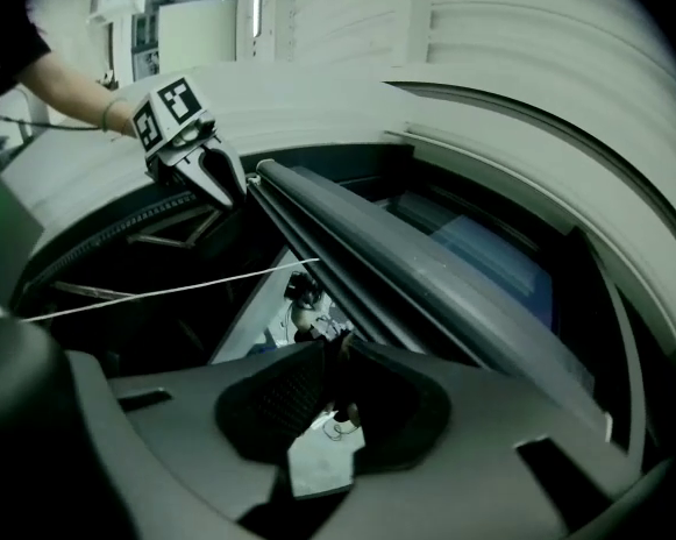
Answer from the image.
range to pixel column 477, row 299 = 12 cm
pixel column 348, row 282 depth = 16 cm
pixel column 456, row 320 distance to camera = 12 cm
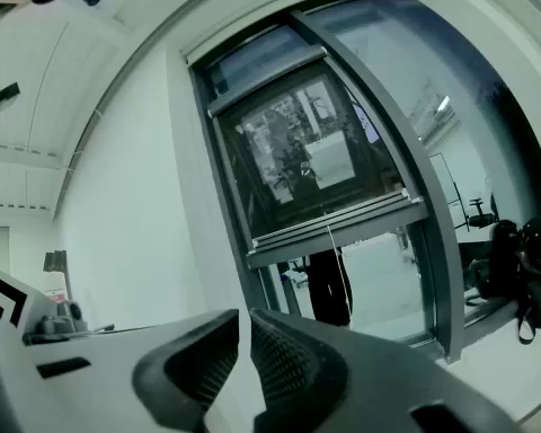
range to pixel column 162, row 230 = 53 cm
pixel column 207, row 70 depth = 111 cm
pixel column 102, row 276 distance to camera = 73 cm
